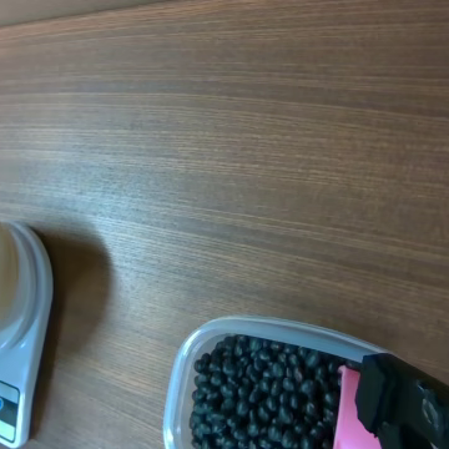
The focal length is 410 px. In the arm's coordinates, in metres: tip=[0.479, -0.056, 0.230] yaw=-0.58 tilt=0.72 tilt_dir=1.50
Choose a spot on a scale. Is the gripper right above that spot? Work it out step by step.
Scale: at (10, 349)
Going straight down, the gripper lands at: (284, 328)
Error right in the image ≈ -0.276 m
Error up in the image ≈ -0.035 m
Image right, in the arm's axes = (cos(yaw), sin(yaw)) = (cos(-0.58), sin(-0.58)) = (0.836, -0.548)
Image up, in the arm's axes = (-sin(yaw), cos(yaw)) = (0.548, 0.836)
Move = error right × image right + error up × image up = -0.276 × (0.836, -0.548) + (-0.035) × (0.548, 0.836) = (-0.250, 0.122) m
New position = tip + move = (0.479, -0.056) + (-0.250, 0.122) = (0.229, 0.066) m
Length of the move = √((-0.250)² + 0.122²) = 0.278 m
Lined up (within 0.02 m)? 0.278 ≥ 0.02, so no
